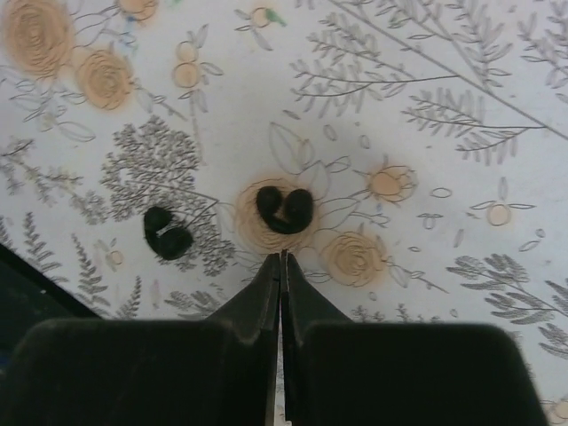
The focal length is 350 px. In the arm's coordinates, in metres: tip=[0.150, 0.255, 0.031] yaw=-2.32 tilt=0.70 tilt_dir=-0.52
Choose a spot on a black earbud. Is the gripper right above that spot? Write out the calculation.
Black earbud: at (298, 203)
Where the gripper would land: (289, 249)
Error right in the picture ≈ 0.007 m
Error up in the picture ≈ 0.024 m
Picture right, in the arm's axes = (cos(yaw), sin(yaw)) = (cos(-2.32), sin(-2.32)) = (-0.681, -0.732)
Picture up, in the arm's axes = (-sin(yaw), cos(yaw)) = (0.732, -0.681)
Move = error right × picture right + error up × picture up = 0.007 × (-0.681, -0.732) + 0.024 × (0.732, -0.681) = (0.013, -0.021) m
New position = tip + move = (0.150, 0.255) + (0.013, -0.021) = (0.163, 0.234) m
Distance to move = √(0.013² + (-0.021)²) = 0.025 m
Lined up (within 0.02 m)? 0.025 ≥ 0.02, so no
